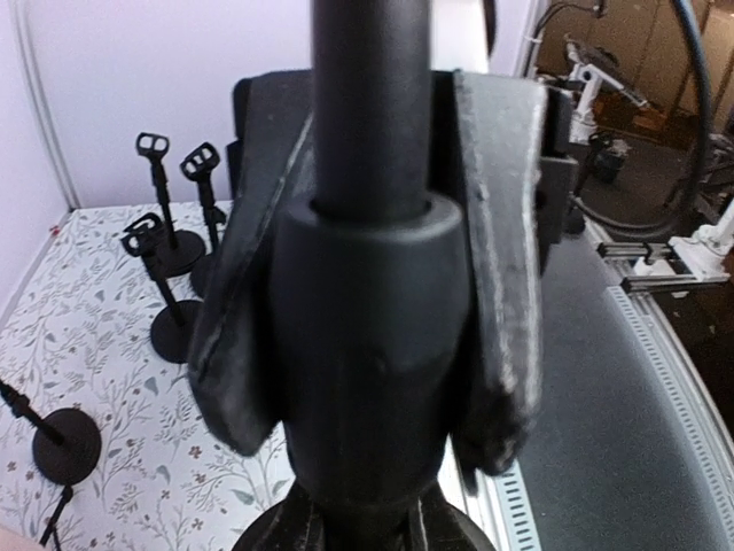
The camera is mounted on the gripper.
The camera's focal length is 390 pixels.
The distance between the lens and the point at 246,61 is 0.645 m.
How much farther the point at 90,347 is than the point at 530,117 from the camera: 0.435 m.
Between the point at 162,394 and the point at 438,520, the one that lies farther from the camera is the point at 162,394.
